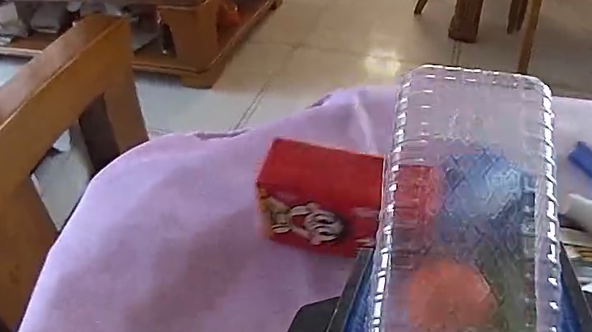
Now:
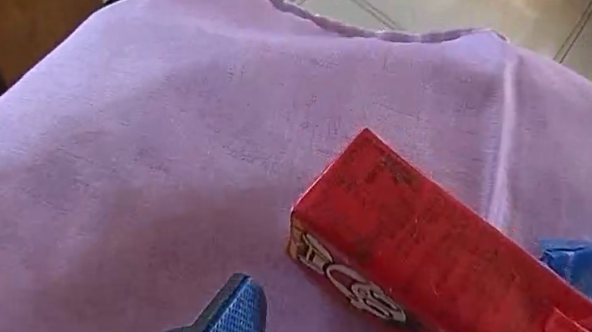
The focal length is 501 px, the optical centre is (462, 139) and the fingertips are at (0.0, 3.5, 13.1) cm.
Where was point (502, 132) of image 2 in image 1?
[366, 132]
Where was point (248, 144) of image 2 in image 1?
[226, 193]
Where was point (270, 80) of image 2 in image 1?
[222, 160]
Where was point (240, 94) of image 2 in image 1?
[209, 174]
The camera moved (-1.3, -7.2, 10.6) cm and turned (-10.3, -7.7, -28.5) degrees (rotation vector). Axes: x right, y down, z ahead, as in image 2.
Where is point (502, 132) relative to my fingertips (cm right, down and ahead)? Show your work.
Match in image 1: (366, 132)
Lens distortion: small
Corrected for the turn = (366, 132) rotated by (10.3, 7.7, 28.5) degrees = (468, 16)
Disparity in y = 16 − 132 = -116 px
Pixels from centre = 16 − 139 = -123 px
Depth = (focal length × move down − pixels from centre × move ahead) / disparity = (501 × (-7.2) − (-123) × 10.6) / (-116) = (-3607.2 − (-1303.8)) / (-116) = -2303.4 / (-116) = 19.9 cm
Right of the camera = (x − centre x) × depth / focal length = (502 − 462) × 19.9 / 501 = 1.6 cm
Down from the camera = (y − centre y) × depth / focal length = (132 − 139) × 19.9 / 501 = -0.3 cm
Offset = (right, down, depth) − fingertips = (1.6, -0.3, 19.9) − (0.0, 3.5, 13.1) = (1.6, -3.8, 6.8) cm
Is that point where the fingertips would close? no
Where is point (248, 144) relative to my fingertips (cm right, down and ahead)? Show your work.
Match in image 1: (226, 193)
Lens distortion: significant, but it mostly cancels in the depth
Corrected for the turn = (226, 193) rotated by (10.3, 7.7, 28.5) degrees = (323, 7)
Disparity in y = 7 − 144 = -137 px
Pixels from centre = 7 − 139 = -132 px
Depth = (focal length × move down − pixels from centre × move ahead) / disparity = (501 × (-7.2) − (-132) × 10.6) / (-137) = (-3607.2 − (-1399.2)) / (-137) = -2208 / (-137) = 16.1 cm
Right of the camera ≈ -7.3 cm
Down from the camera ≈ 0.2 cm
Offset = (right, down, depth) − fingertips = (-7.3, 0.2, 16.1) − (0.0, 3.5, 13.1) = (-7.3, -3.3, 3.0) cm
Is that point where the fingertips would close? no
